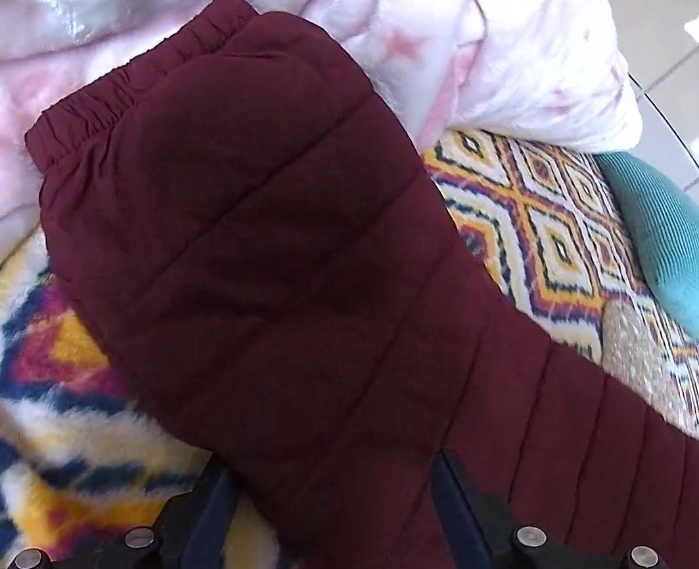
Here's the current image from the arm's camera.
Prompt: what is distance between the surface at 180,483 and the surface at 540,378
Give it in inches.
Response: 6.1in

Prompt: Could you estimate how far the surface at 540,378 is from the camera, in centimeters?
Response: 17.0cm

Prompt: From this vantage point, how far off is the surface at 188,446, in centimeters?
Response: 10.3cm

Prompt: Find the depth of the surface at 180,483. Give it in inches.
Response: 3.8in

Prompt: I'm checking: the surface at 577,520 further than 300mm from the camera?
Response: no

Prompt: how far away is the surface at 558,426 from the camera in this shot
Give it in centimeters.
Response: 15.7cm

